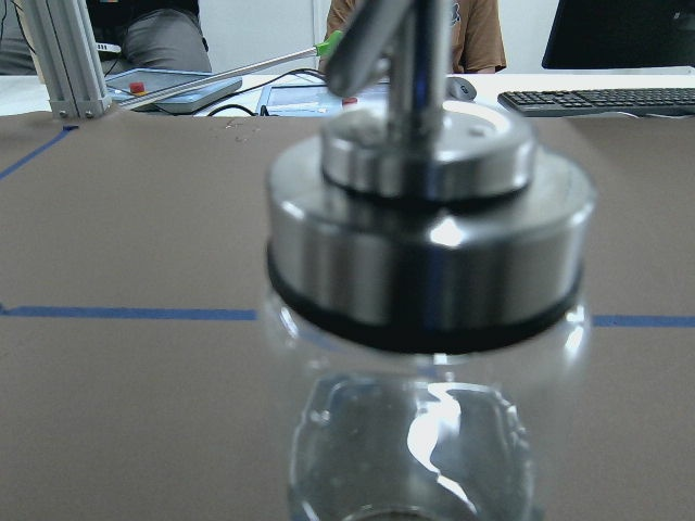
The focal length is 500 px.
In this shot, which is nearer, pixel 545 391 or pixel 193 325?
pixel 545 391

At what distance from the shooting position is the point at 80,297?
32.7 cm

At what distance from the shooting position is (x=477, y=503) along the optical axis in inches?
7.83

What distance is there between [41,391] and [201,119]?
1.515ft

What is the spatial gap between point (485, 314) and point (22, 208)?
1.519 feet

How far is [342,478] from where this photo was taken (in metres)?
0.183

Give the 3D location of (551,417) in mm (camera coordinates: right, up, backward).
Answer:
(98, -77, -243)

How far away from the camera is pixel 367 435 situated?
176 millimetres

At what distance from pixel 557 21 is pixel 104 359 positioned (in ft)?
2.279

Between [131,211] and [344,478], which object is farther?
[131,211]

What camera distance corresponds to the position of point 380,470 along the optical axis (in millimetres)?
179

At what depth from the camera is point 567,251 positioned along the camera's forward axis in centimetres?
16.5

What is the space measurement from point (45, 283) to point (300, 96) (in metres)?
0.755

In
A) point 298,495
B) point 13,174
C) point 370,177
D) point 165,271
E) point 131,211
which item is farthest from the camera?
point 13,174

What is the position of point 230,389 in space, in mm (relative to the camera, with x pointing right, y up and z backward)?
(-61, -67, -260)

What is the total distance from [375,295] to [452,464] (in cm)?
14.0

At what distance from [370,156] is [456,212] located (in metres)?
0.018

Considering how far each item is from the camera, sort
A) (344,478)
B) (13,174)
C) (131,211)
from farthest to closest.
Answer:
(13,174)
(131,211)
(344,478)

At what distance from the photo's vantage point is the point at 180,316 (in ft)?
1.018

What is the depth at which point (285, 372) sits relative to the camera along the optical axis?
0.269m

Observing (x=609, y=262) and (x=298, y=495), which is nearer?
(x=298, y=495)

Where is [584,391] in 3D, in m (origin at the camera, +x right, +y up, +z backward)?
(0.121, -0.068, -0.257)

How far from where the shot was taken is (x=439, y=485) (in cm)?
18.8
